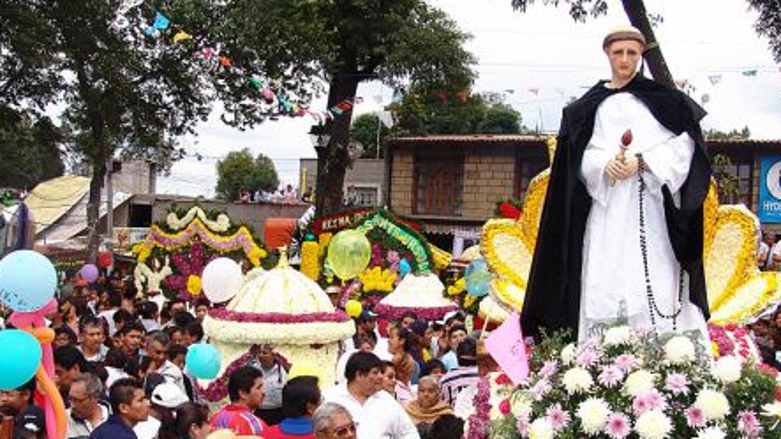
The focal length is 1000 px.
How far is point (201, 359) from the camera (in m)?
6.809
